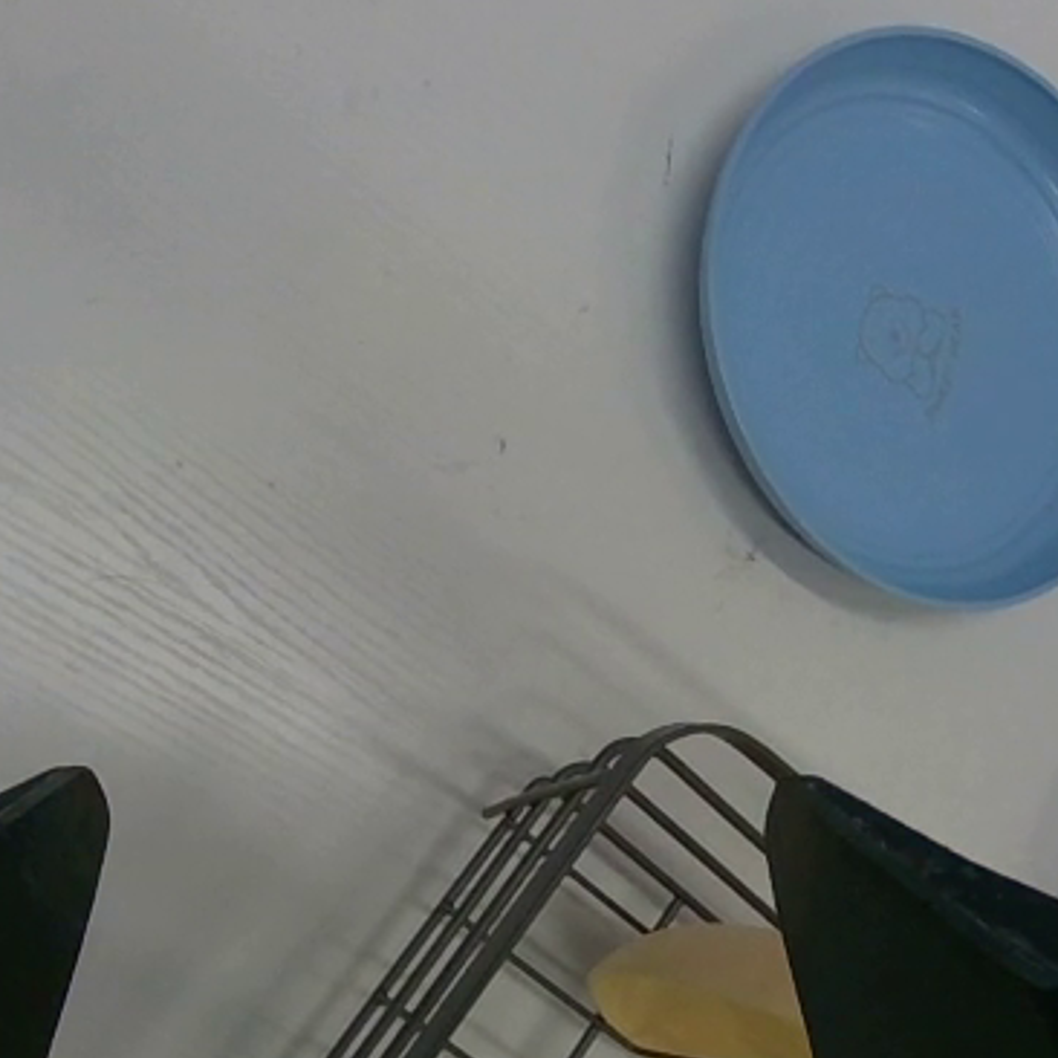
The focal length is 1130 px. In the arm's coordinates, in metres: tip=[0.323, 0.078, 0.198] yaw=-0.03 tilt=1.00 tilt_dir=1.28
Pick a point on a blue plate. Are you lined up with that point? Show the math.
Blue plate: at (935, 299)
Spot straight below the gripper: (216, 763)
Offset right in the picture ≈ 0.250 m
Offset up in the picture ≈ 0.169 m
Picture right, in the arm's axes = (cos(yaw), sin(yaw)) = (cos(-0.03), sin(-0.03)) = (1.000, -0.030)
Picture up, in the arm's axes = (-sin(yaw), cos(yaw)) = (0.030, 1.000)
Move = offset right × picture right + offset up × picture up = 0.250 × (1.000, -0.030) + 0.169 × (0.030, 1.000) = (0.255, 0.162) m
Goal = tip + move = (0.323, 0.078) + (0.255, 0.162) = (0.578, 0.240) m
Distance to move = √(0.255² + 0.162²) = 0.302 m
Lined up (within 0.02 m)? 0.302 ≥ 0.02, so no
